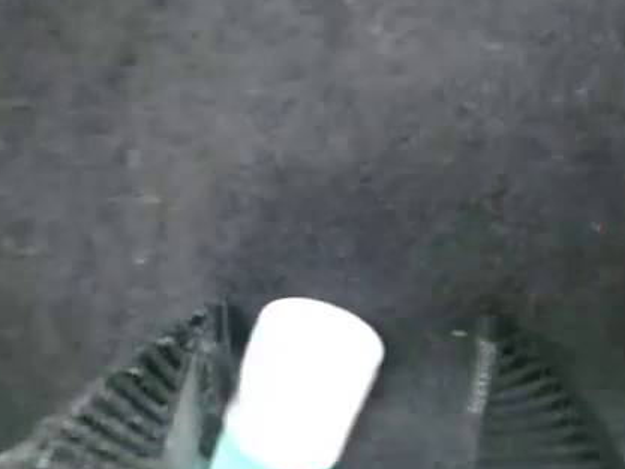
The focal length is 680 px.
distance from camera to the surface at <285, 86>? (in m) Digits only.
0.104
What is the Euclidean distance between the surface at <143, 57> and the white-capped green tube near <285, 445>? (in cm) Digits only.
6.9
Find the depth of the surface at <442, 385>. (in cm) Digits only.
12.5
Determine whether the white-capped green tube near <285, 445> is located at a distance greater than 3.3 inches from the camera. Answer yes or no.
Yes
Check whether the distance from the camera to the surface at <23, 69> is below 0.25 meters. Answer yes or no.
Yes
